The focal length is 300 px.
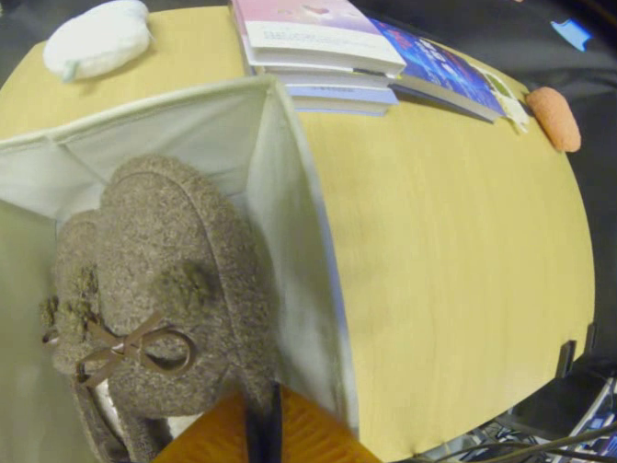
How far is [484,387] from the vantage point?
0.295m

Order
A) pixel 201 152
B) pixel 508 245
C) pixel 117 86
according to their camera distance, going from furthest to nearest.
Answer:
pixel 508 245 → pixel 117 86 → pixel 201 152

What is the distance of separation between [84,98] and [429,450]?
657mm

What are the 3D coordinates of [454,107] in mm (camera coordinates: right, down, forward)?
(219, -218, 374)

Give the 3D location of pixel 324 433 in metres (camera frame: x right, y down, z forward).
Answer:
(0.008, 0.080, 0.084)

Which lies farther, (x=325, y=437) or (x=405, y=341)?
(x=405, y=341)

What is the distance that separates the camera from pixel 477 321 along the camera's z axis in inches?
12.09

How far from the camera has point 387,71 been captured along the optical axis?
275 millimetres

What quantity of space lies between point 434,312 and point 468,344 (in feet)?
0.251

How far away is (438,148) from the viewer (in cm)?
36.0

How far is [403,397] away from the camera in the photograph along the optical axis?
0.258m

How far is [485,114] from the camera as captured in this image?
0.393 meters

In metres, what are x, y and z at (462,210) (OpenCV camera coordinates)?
(0.191, -0.037, 0.340)

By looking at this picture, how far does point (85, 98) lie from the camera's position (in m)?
0.254

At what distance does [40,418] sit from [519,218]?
59.6cm

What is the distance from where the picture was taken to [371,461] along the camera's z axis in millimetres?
64

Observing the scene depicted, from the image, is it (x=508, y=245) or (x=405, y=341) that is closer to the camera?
(x=405, y=341)

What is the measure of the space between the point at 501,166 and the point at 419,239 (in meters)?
0.249

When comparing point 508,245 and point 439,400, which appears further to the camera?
point 508,245

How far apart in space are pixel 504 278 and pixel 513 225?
9.5 cm

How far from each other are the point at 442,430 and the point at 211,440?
1.125ft

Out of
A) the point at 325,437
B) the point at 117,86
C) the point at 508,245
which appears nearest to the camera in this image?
the point at 325,437

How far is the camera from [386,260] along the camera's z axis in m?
0.289
